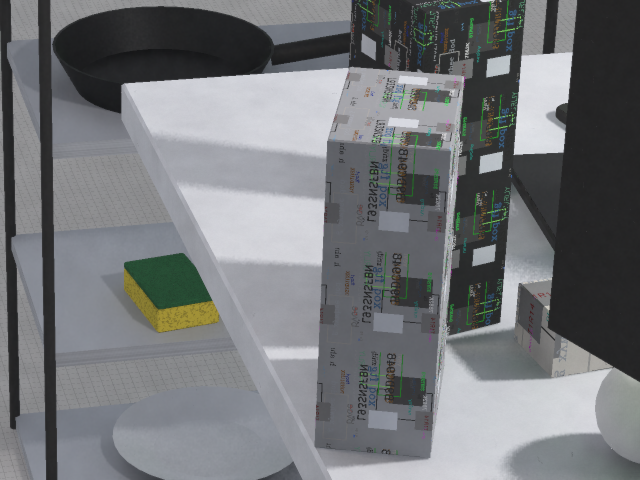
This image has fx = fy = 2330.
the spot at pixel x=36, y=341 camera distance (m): 3.1
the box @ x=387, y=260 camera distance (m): 1.2
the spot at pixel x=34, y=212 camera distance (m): 3.4
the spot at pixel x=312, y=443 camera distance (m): 1.2
